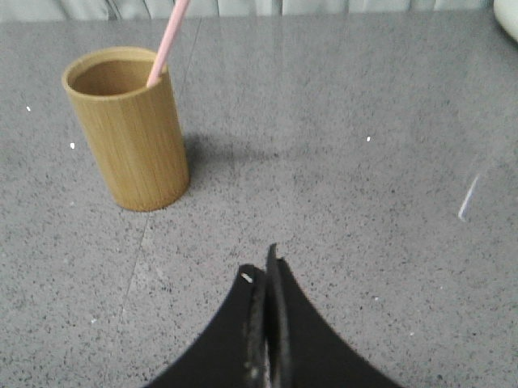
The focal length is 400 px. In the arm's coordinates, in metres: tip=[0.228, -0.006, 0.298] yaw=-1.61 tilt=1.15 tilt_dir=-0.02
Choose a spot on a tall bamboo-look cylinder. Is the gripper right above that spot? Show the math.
Tall bamboo-look cylinder: at (129, 128)
Spot straight below the gripper: below the picture
Offset right in the picture ≈ -0.108 m
Offset up in the picture ≈ 0.193 m
Picture right, in the arm's axes = (cos(yaw), sin(yaw)) = (cos(-1.61), sin(-1.61)) = (-0.039, -0.999)
Picture up, in the arm's axes = (-sin(yaw), cos(yaw)) = (0.999, -0.039)
Move = offset right * picture right + offset up * picture up = -0.108 * (-0.039, -0.999) + 0.193 * (0.999, -0.039) = (0.197, 0.100) m
Goal = tip + move = (0.228, -0.006) + (0.197, 0.100) = (0.425, 0.094) m
Length of the move = sqrt(0.197^2 + 0.100^2) = 0.221 m
Lined up (within 0.02 m)? 0.221 >= 0.02, so no
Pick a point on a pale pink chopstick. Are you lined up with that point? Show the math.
Pale pink chopstick: at (169, 41)
Spot straight below the gripper: below the picture
Offset right in the picture ≈ -0.064 m
Offset up in the picture ≈ 0.215 m
Picture right, in the arm's axes = (cos(yaw), sin(yaw)) = (cos(-1.61), sin(-1.61)) = (-0.039, -0.999)
Picture up, in the arm's axes = (-sin(yaw), cos(yaw)) = (0.999, -0.039)
Move = offset right * picture right + offset up * picture up = -0.064 * (-0.039, -0.999) + 0.215 * (0.999, -0.039) = (0.217, 0.056) m
Goal = tip + move = (0.228, -0.006) + (0.217, 0.056) = (0.445, 0.050) m
Length of the move = sqrt(0.217^2 + 0.056^2) = 0.224 m
Lined up (within 0.02 m)? 0.224 >= 0.02, so no
